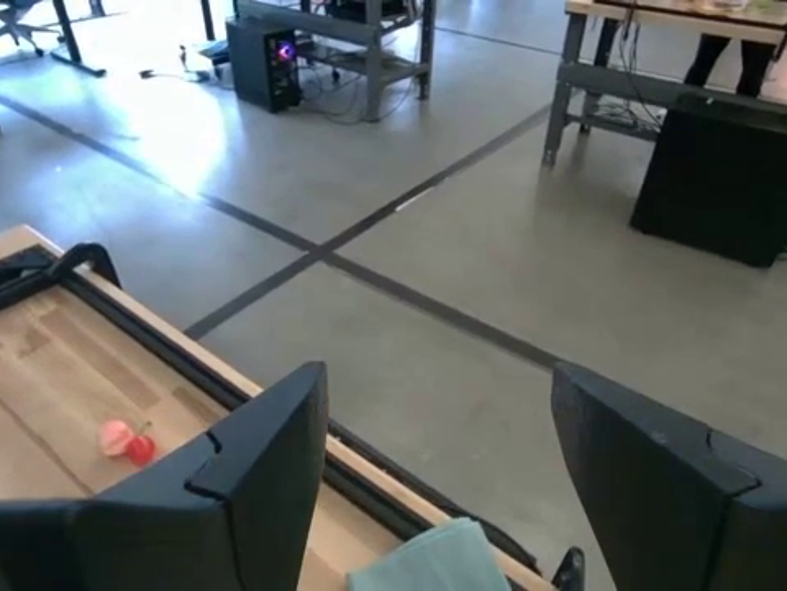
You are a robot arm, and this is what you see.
- the teal cloth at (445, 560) vertical displacement from TCP boresight, wrist camera: Down by 11.4 in.
- end effector approach distance the teal cloth: 8.8 in.
